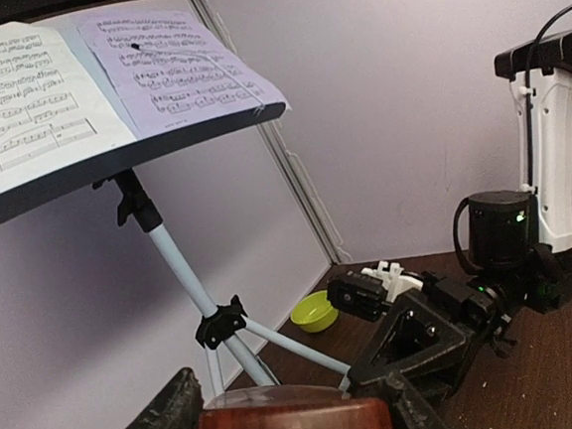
Q1. How far from the camera would you say the spot at pixel (410, 392) is? (in centimeters) Return JSON.
A1. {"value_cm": 7.6}

Q2. Please identify which of the spot at pixel (128, 369) and the spot at pixel (397, 386) is nearest the camera. Return JSON.
A2. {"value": "spot at pixel (397, 386)"}

Q3. Could you estimate how far the spot at pixel (371, 109) is from the camera? (in centimeters) Return JSON.
A3. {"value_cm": 74.9}

Q4. Roughly how far is the spot at pixel (153, 304) from the spot at pixel (371, 109) in the actual scene? (in centimeters) Return JSON.
A4. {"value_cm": 65.5}

